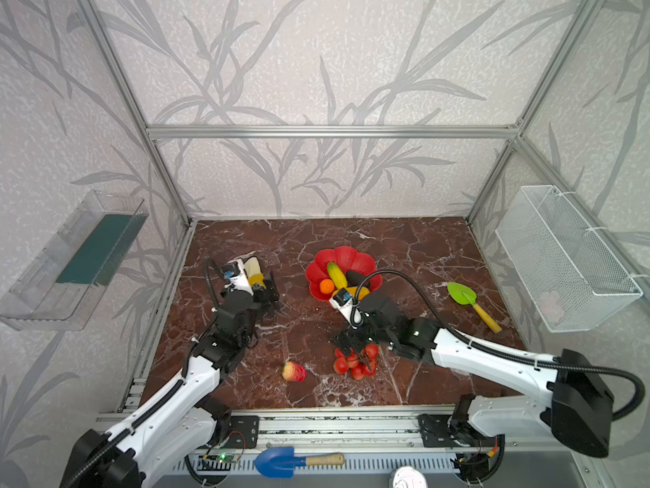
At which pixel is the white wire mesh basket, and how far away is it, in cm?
(586, 289), 61.4 cm
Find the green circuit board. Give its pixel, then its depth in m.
(217, 460), 0.723 m
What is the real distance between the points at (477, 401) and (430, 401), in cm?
19.0
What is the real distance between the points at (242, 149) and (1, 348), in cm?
77.8
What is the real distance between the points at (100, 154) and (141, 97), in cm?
22.6
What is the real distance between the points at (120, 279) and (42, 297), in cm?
24.7
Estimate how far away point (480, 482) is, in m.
0.691
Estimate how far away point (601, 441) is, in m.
0.409
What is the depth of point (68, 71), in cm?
68.9
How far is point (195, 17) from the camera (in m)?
0.743
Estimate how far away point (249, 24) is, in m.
0.763
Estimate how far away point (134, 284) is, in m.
0.939
